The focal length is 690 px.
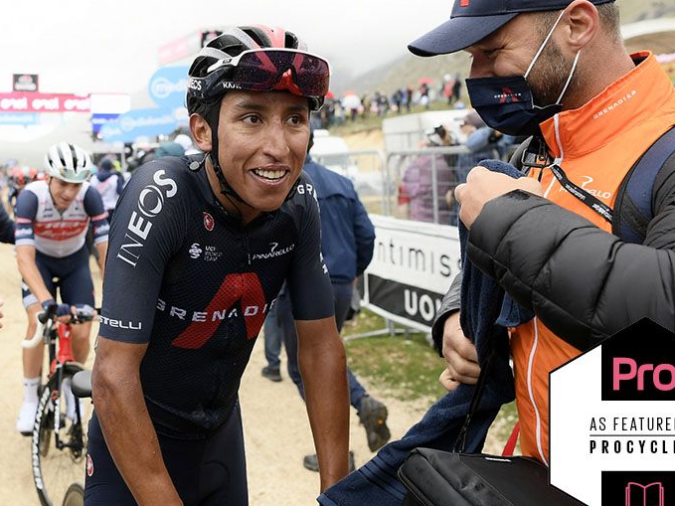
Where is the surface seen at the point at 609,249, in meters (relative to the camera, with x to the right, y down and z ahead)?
(0.42, -0.01, 1.11)

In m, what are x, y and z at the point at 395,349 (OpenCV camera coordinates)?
(0.70, 1.19, 8.51)

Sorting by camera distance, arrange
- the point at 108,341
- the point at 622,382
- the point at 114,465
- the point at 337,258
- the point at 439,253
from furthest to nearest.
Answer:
the point at 439,253 > the point at 337,258 > the point at 114,465 > the point at 108,341 > the point at 622,382

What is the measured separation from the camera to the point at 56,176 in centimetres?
584

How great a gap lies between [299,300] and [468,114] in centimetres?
832

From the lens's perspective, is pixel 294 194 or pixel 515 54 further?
pixel 294 194

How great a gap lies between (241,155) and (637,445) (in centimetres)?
138

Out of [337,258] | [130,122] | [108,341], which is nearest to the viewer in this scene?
[108,341]

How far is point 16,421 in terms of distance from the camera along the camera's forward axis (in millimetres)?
6833

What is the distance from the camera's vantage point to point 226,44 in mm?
2086

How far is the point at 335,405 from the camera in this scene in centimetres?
247

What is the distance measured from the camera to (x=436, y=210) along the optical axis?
8.48 m

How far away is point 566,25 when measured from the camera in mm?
1595

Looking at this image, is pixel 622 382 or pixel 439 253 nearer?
pixel 622 382

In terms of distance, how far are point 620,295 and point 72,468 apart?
199 inches

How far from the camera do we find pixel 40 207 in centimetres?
598

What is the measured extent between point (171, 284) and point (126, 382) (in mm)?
358

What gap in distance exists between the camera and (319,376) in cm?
251

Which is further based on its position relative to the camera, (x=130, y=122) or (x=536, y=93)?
(x=130, y=122)

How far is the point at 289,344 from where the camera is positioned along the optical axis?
6205 mm

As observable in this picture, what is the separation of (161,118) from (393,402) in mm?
17732

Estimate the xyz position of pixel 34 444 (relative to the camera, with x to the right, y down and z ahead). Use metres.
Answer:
(-2.29, 1.45, 5.05)

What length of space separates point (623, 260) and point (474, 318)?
66cm
